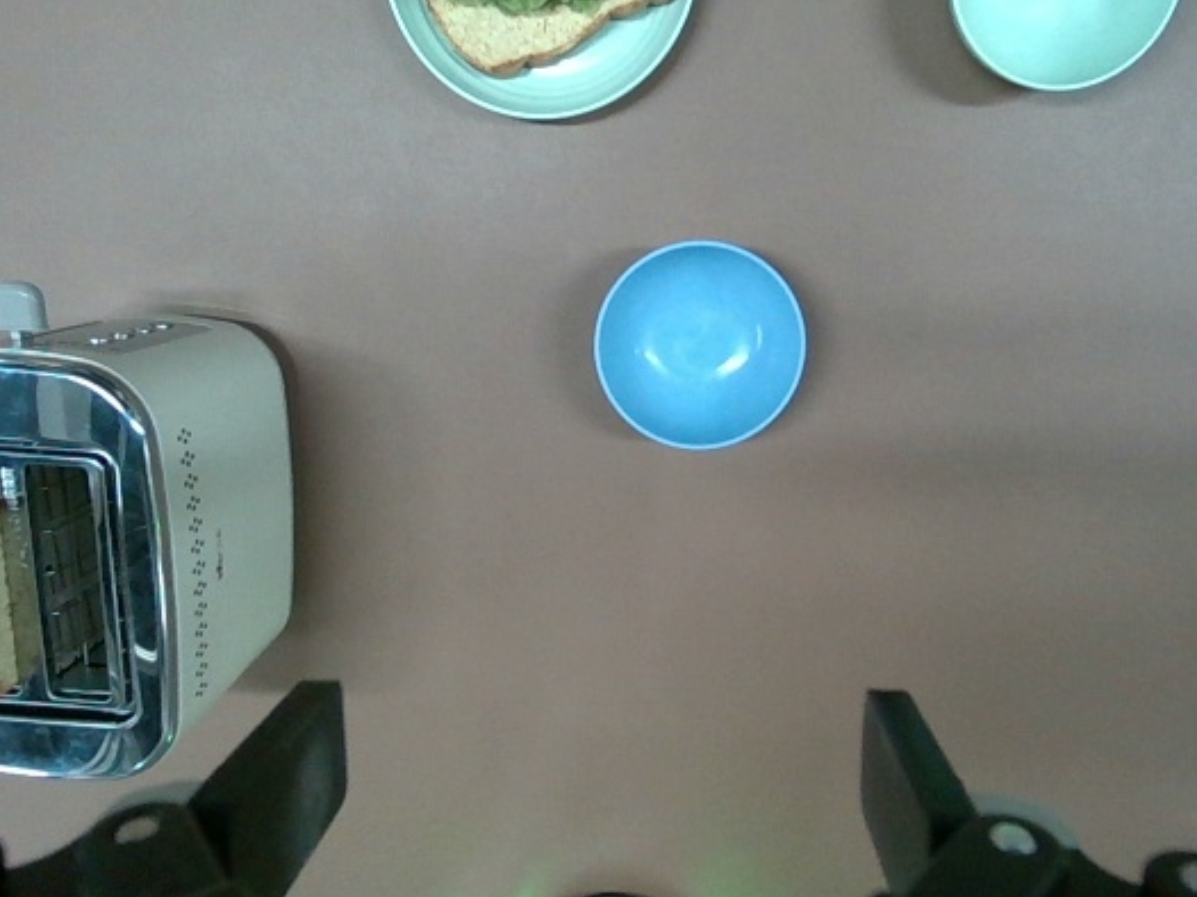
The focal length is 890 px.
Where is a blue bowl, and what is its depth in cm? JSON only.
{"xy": [702, 326], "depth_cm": 61.1}
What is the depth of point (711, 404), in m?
0.609
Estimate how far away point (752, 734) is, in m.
0.681
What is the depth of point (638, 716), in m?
0.682
